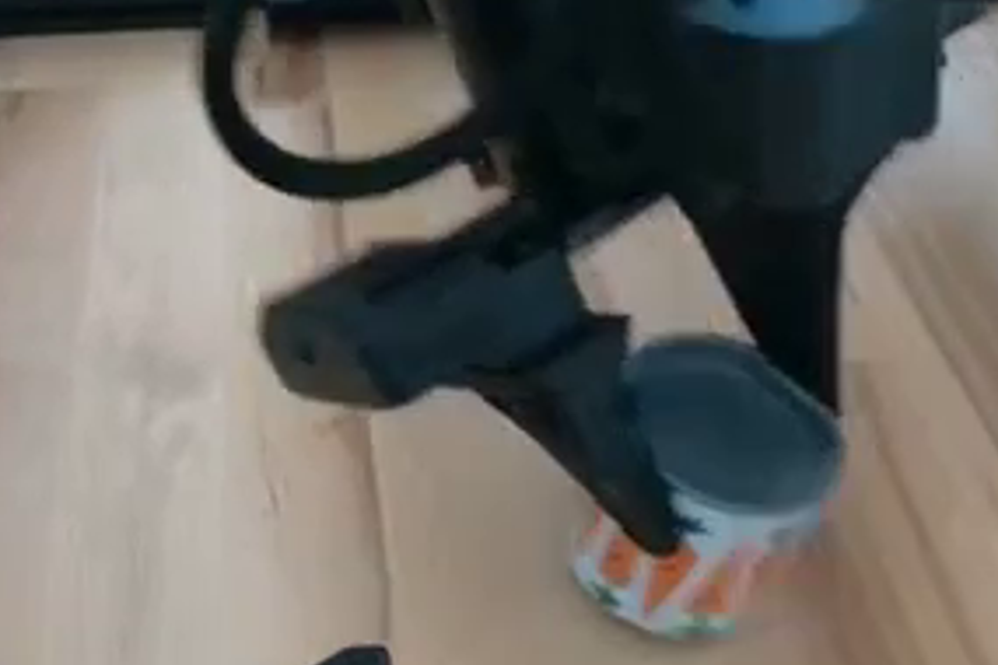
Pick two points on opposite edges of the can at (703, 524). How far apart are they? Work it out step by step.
True size ≈ 8.2 cm
Edges: (671, 635), (754, 350)
Apparent size = √((754 − 671)² + (635 − 350)²) = 297 px
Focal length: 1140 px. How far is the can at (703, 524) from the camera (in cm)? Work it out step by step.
Depth = focal length × true size ÷ apparent size = 1140 × 8.2 ÷ 297 = 31.5 cm
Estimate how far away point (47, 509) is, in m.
0.340
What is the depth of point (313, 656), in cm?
31.6
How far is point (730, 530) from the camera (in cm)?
28.7
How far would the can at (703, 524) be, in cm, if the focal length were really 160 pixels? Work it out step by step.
Depth = focal length × true size ÷ apparent size = 160 × 8.2 ÷ 297 = 4.4 cm
